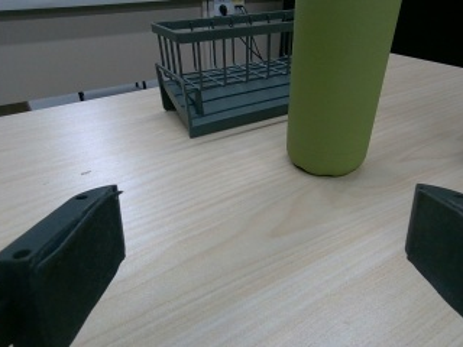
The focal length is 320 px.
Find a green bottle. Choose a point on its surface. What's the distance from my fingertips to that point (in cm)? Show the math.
Where the fingertips would meet: pixel (266, 194), depth ≈ 11.4 cm
Green bottle: pixel (343, 28), depth ≈ 19.8 cm
Ahead = object depth − fingertip depth = 19.8 − 11.4 = 8.4 cm
Right of the fingertips ≈ 5.6 cm
Down from the fingertips ≈ -10.0 cm
Straight-line distance = √(ahead² + right² + down²) = √(8.4² + 5.6² + (-10.0)²) = 14.2 cm
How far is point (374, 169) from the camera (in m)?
0.274
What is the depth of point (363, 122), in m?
0.240
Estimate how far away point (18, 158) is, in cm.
30.3
